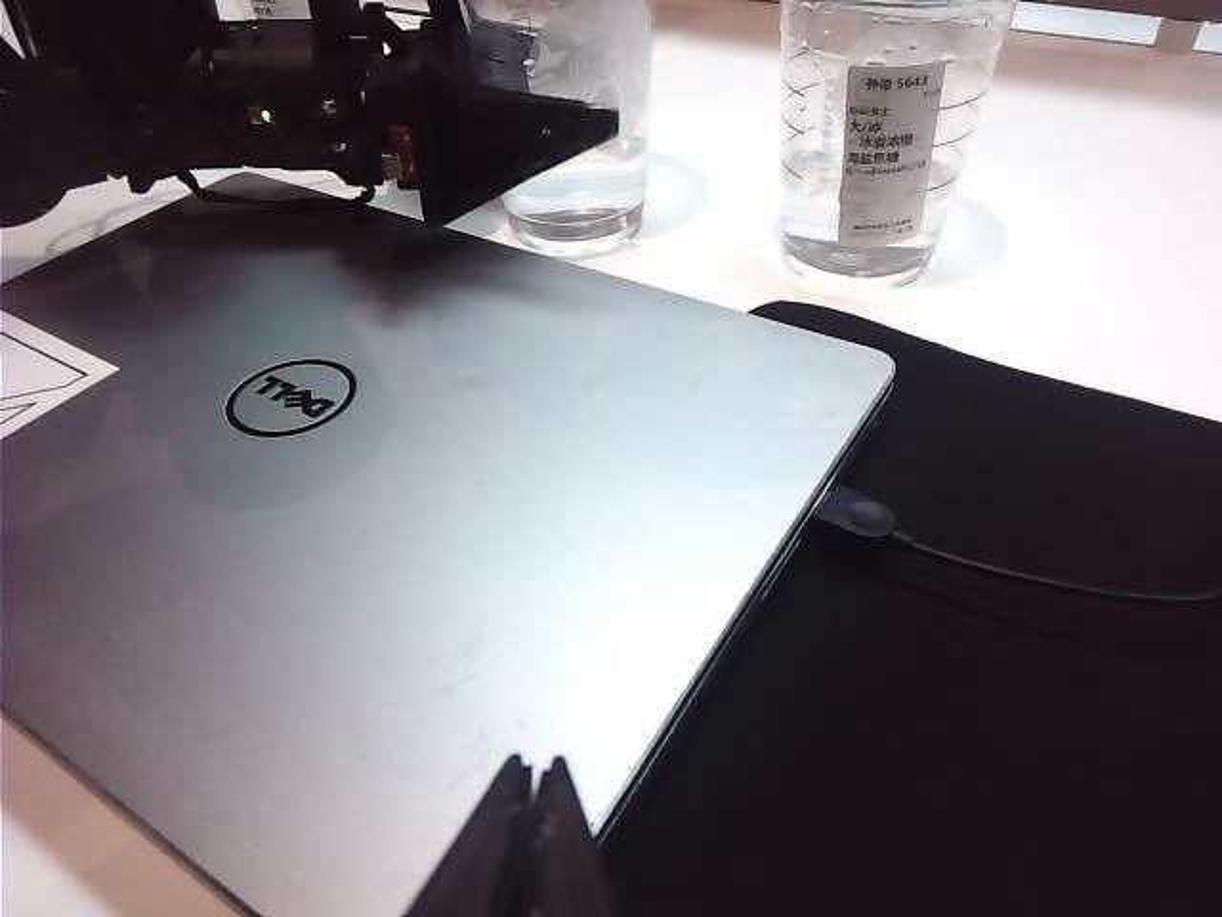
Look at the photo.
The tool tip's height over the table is 3.9 inches.
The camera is 7.5 inches above the table.
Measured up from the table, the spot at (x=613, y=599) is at 0.9 inches.
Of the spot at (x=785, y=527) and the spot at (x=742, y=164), the spot at (x=785, y=527) is higher.
